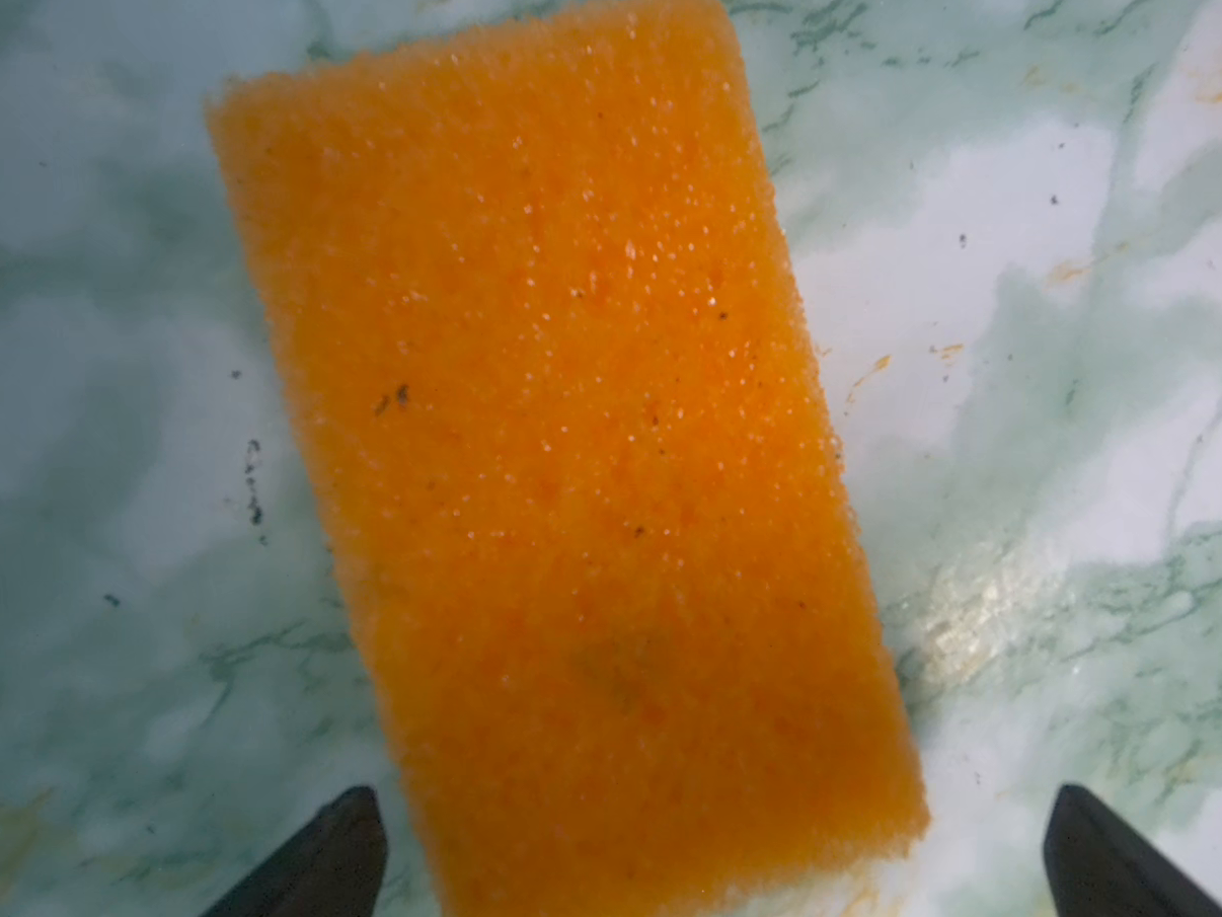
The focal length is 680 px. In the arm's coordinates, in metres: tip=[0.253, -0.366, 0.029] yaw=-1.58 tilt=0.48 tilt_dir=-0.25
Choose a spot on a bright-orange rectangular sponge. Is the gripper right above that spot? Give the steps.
Bright-orange rectangular sponge: pixel (503, 203)
Where the gripper would land: (706, 823)
Gap right in the image ≈ -0.027 m
Gap up in the image ≈ 0.079 m
Image right, in the arm's axes = (cos(yaw), sin(yaw)) = (cos(-1.58), sin(-1.58)) = (-0.009, -1.000)
Image up, in the arm's axes = (-sin(yaw), cos(yaw)) = (1.000, -0.009)
Move = gap right × image right + gap up × image up = -0.027 × (-0.009, -1.000) + 0.079 × (1.000, -0.009) = (0.079, 0.026) m
Goal = tip + move = (0.253, -0.366) + (0.079, 0.026) = (0.332, -0.340) m
Length of the move = √(0.079² + 0.026²) = 0.083 m
Lined up (within 0.02 m)? 0.083 ≥ 0.02, so no
